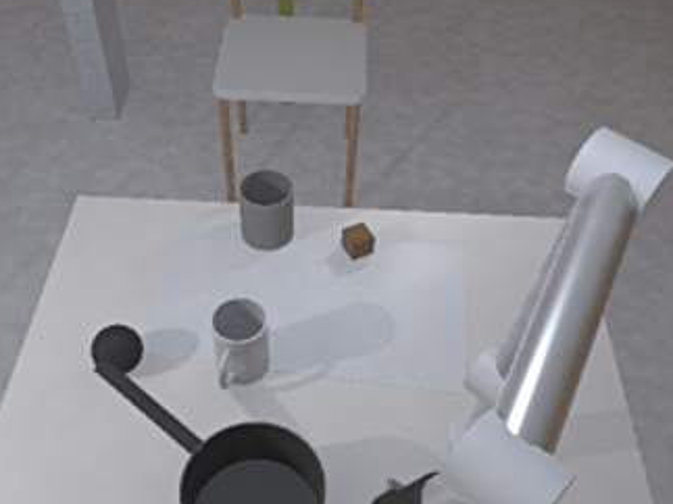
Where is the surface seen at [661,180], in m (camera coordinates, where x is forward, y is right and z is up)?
(0.681, 0.292, 0.064)

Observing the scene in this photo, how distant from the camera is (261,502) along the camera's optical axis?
36.55 inches

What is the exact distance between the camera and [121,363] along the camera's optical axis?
3.297ft

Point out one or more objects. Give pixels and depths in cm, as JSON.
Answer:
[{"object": "mug", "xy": [246, 355], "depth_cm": 99.5}, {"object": "ball", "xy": [117, 346], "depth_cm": 100.1}, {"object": "pot", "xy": [242, 492], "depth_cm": 93.6}]

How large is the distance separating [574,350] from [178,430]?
1.629 feet

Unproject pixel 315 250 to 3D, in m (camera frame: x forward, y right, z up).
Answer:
(1.228, -0.035, 0.002)

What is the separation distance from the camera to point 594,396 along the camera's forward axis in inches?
41.87

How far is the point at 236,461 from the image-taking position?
0.959 metres

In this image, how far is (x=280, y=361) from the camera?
107.8 centimetres

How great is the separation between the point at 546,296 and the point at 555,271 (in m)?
0.029

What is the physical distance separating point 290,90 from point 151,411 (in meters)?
1.387

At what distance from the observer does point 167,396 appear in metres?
1.030

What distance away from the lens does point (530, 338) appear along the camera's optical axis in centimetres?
61.2

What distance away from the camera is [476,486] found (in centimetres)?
53.7

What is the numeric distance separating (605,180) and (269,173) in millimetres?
630
